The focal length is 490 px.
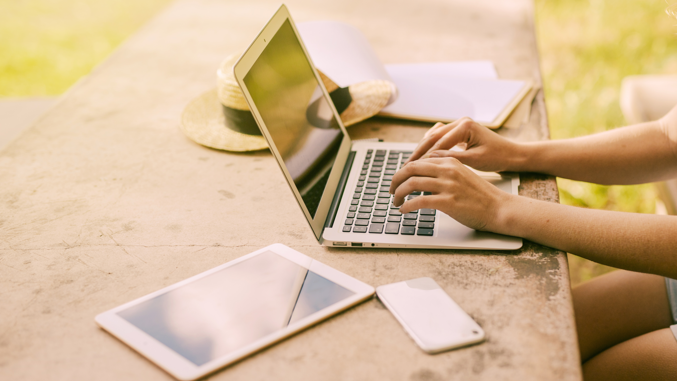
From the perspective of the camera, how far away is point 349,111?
1.22 metres

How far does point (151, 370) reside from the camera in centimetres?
60

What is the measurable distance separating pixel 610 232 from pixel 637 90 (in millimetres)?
1336

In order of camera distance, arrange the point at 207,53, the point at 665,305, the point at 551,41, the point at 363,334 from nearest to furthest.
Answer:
the point at 363,334 → the point at 665,305 → the point at 207,53 → the point at 551,41

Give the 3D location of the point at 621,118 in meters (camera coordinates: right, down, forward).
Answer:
(1.34, -0.34, 2.30)

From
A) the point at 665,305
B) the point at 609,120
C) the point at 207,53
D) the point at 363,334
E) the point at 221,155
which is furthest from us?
the point at 609,120

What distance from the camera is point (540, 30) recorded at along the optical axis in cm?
337

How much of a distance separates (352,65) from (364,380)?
2.85 ft

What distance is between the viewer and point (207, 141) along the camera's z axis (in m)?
1.19

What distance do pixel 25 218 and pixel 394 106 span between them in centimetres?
87

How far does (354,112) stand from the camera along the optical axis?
1217 millimetres

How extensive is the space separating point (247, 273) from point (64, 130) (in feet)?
2.73

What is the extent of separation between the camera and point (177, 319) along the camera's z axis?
0.66 metres

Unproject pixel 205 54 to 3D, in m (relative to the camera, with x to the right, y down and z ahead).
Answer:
(-0.47, -0.48, 1.70)

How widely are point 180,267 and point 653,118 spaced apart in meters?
1.66

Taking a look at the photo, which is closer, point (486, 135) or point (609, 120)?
point (486, 135)

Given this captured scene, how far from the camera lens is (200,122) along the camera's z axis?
49.7 inches

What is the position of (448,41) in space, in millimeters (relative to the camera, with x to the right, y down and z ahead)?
(386, -521, 1702)

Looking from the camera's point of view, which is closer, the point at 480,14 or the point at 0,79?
the point at 480,14

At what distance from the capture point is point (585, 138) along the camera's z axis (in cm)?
102

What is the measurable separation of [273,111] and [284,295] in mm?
314

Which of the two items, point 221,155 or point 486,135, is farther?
point 221,155

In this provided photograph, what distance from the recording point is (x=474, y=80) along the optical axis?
1.35 meters
